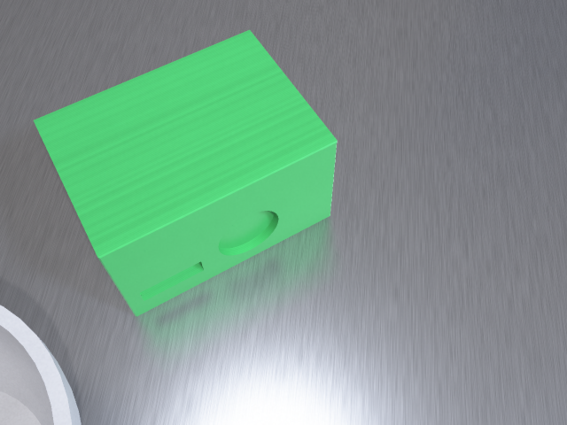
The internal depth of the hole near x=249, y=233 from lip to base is 0.4 cm.
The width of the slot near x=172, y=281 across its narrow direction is 0.8 cm.
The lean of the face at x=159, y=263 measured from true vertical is 0°.
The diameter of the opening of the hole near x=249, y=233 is 2.7 cm.
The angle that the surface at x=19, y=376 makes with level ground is 62°.
